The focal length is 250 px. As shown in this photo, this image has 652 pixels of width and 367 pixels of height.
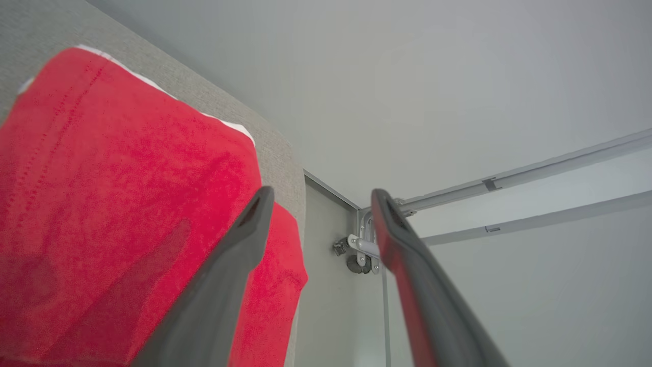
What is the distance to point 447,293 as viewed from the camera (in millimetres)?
63

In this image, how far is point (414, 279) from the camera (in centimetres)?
6.8

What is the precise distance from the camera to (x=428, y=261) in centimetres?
7.1

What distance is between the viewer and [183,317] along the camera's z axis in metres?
0.053

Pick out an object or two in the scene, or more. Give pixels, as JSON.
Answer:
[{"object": "small caster fitting", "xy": [356, 252]}]

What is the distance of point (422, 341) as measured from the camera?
59 mm

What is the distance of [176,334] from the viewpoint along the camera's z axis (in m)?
0.050
